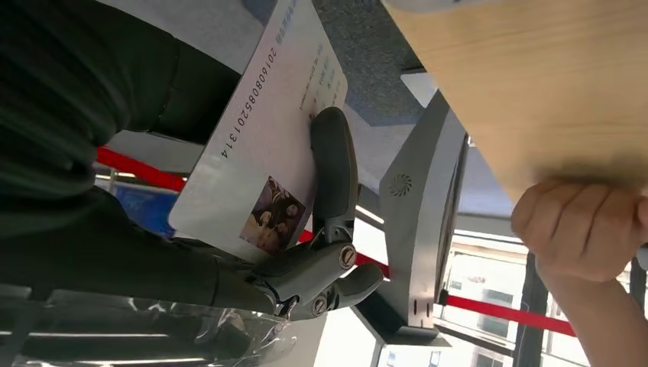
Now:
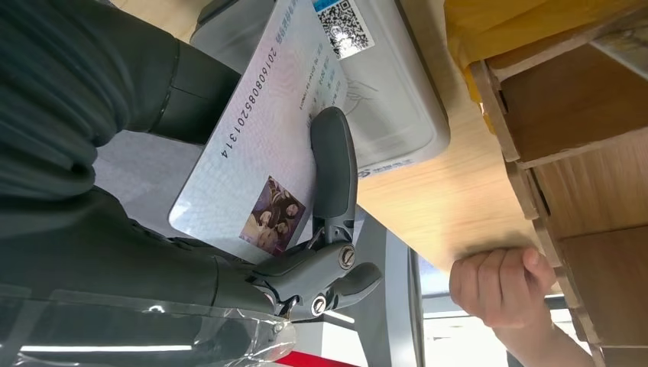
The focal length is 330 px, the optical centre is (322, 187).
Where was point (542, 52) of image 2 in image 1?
out of view
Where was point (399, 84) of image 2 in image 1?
out of view
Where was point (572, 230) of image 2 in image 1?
out of view
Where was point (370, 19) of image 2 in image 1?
out of view
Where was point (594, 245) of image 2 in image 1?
out of view
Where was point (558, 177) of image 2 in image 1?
out of view
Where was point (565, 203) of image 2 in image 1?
out of view
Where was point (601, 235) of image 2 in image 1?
out of view
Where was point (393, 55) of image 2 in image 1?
out of view
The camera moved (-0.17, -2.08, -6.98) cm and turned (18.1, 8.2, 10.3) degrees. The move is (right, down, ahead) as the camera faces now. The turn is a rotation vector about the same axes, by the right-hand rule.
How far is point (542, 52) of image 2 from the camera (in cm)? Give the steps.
In image 1: out of view, so can't triangulate
Depth by eye ≈ 8.4 cm
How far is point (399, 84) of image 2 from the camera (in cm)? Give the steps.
In image 1: out of view, so can't triangulate
Depth by eye ≈ 14.5 cm
